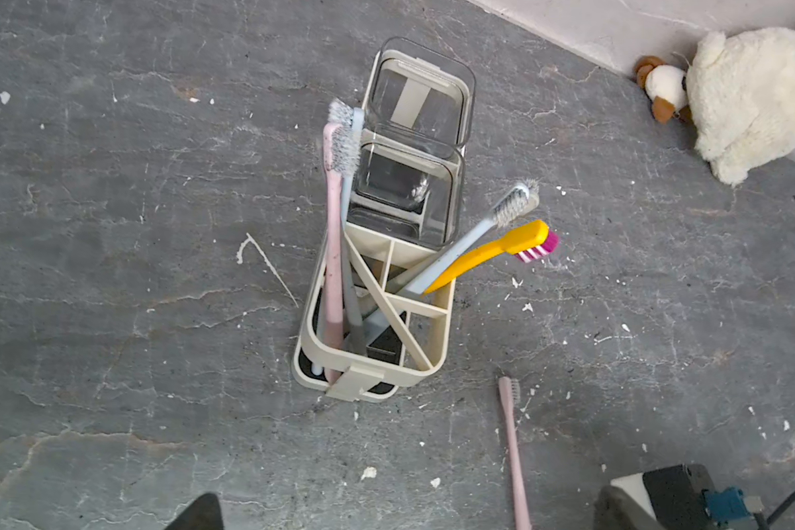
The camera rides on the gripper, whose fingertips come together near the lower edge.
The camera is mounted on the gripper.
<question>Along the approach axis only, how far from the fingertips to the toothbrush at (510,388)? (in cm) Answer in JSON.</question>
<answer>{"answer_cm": 24}</answer>
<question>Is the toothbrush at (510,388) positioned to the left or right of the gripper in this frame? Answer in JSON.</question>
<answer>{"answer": "right"}</answer>
